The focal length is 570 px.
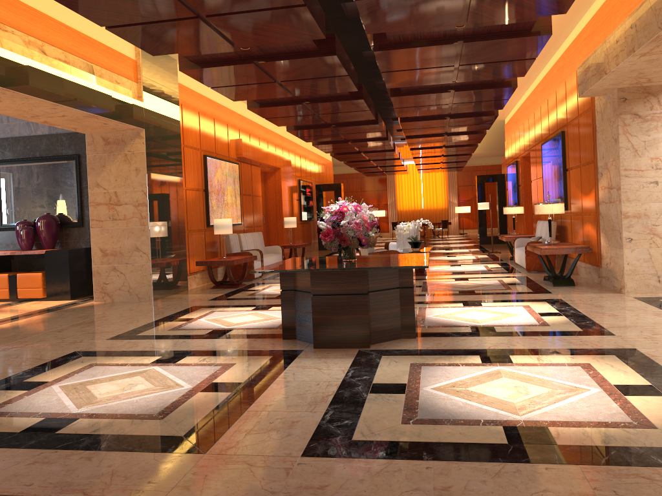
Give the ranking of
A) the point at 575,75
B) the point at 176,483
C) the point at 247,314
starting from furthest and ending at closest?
the point at 575,75
the point at 247,314
the point at 176,483

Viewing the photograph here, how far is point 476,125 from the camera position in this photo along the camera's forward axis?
13.9m

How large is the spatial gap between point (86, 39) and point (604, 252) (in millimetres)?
7938

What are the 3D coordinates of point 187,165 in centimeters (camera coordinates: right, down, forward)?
(-270, -113, 1073)

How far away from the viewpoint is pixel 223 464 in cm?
281

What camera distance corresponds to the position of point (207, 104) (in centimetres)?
1190

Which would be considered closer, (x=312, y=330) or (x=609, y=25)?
(x=312, y=330)

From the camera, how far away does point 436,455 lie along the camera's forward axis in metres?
2.80

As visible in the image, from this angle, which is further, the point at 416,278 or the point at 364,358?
the point at 416,278

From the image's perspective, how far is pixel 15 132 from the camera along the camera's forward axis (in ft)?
35.1

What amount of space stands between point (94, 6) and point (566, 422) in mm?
5220

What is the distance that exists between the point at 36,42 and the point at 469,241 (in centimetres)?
1870

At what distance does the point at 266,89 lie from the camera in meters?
9.09

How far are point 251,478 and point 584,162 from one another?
8.18 metres

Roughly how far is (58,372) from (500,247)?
1566 centimetres

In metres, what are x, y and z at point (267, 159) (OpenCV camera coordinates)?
(-1.72, -1.77, 15.48)

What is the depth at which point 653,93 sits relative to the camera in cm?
749

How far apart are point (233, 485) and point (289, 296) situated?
3.14 meters

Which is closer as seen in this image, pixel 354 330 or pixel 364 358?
pixel 364 358

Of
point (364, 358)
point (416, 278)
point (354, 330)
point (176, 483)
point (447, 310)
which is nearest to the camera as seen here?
point (176, 483)

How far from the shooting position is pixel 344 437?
122 inches

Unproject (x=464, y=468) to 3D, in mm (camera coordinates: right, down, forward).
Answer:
(617, 1126, 2648)

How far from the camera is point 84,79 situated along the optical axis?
7.71 meters
